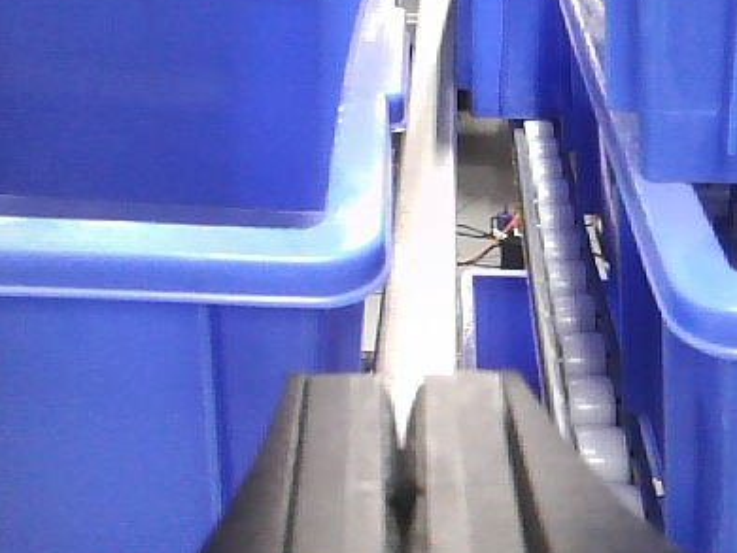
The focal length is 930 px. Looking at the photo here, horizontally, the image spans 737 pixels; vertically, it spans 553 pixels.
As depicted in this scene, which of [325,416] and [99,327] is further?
[99,327]

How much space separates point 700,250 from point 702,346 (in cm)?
3.1

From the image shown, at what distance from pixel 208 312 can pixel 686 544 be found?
0.608 ft

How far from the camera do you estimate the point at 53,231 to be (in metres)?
0.254

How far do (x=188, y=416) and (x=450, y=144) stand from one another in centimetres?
39.4

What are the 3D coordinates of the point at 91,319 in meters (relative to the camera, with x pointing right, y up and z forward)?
(-0.075, -0.011, 0.258)

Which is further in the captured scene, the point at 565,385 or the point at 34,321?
the point at 565,385

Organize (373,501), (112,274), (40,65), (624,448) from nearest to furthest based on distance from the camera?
(373,501)
(112,274)
(624,448)
(40,65)

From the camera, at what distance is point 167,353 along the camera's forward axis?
0.865 feet

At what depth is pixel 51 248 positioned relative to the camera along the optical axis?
0.249 meters

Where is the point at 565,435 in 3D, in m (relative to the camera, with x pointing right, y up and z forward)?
(0.103, -0.082, 0.498)

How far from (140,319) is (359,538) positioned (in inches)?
7.17

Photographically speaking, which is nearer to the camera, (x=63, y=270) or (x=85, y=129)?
(x=63, y=270)

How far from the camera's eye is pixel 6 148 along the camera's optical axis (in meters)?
0.580

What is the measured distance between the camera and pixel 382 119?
1.074ft

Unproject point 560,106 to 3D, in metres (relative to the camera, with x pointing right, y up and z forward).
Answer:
(0.155, 0.138, 0.745)

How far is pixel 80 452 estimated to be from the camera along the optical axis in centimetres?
28.7

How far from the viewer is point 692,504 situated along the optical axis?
0.302m

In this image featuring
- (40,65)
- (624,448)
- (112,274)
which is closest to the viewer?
(112,274)

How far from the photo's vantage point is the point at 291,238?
25.1 centimetres

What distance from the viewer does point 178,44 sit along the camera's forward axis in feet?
1.765

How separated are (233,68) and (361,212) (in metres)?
0.311

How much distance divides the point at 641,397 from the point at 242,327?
8.85 inches
